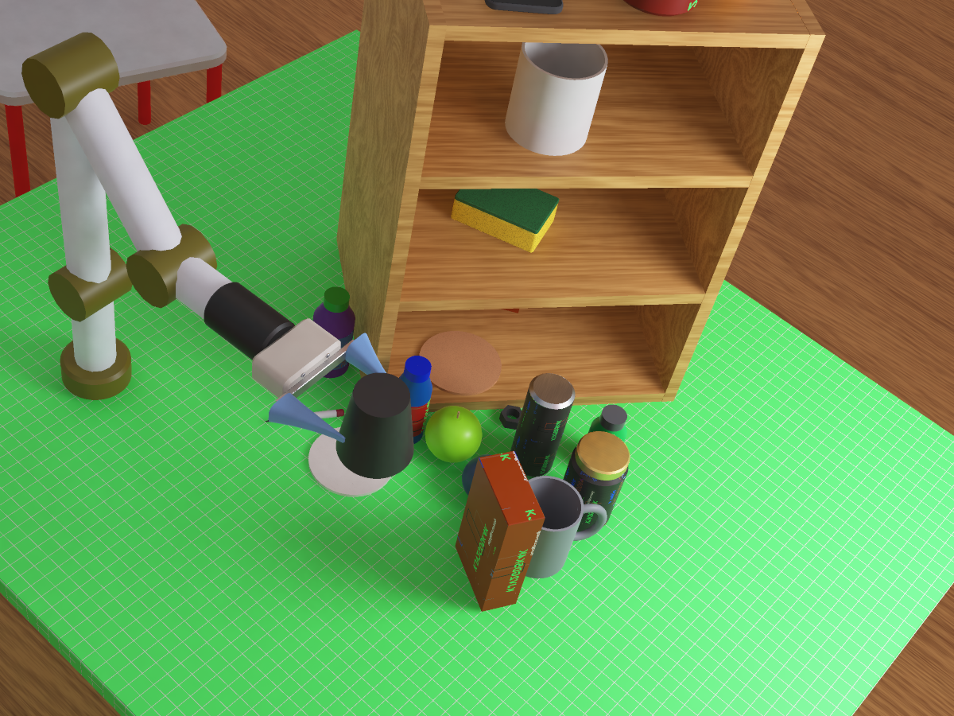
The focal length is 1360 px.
Please compute the straight-line distance between the jar at (598, 472) and the spot at pixel (450, 28). (in m) Format: JSON Answer: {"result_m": 0.52}
Please compute the straight-line distance between the mug at (553, 99) and the box at (498, 530). (in m) Format: JSON Answer: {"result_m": 0.44}
Please compute the straight-line distance between the spot at pixel (914, 194) and the coaster at (462, 363). (in m) Format: JSON Answer: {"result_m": 2.05}
Please compute the straight-line distance between the spot at pixel (371, 274) and the spot at pixel (930, 416). (in m) Format: JSON Answer: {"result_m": 1.69}
